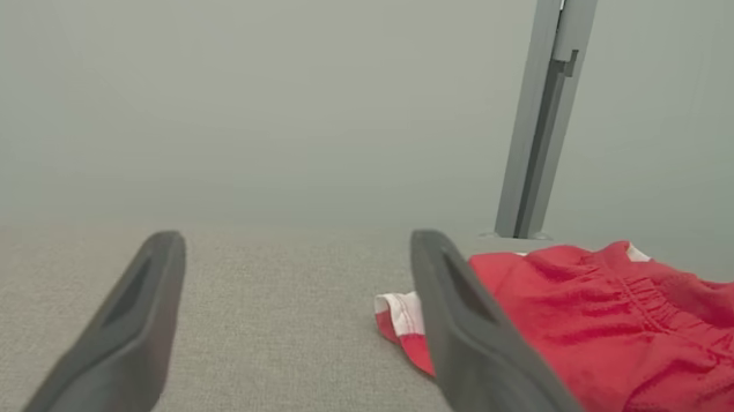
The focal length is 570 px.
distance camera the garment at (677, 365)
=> Somewhere near 0.256 m.
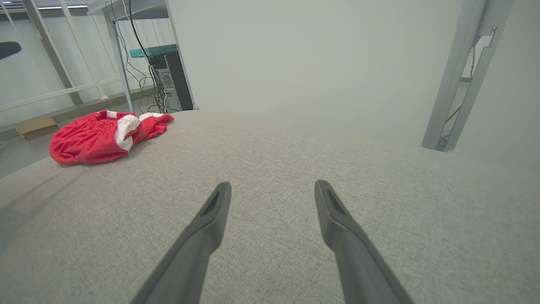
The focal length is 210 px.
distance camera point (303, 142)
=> Somewhere near 0.296 m.
